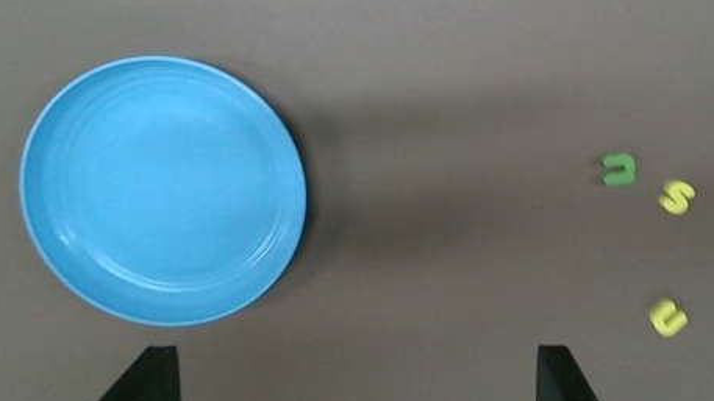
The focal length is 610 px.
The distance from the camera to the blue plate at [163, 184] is 439 mm.
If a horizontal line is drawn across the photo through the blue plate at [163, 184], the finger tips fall below it.
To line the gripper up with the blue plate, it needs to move 161 mm left.
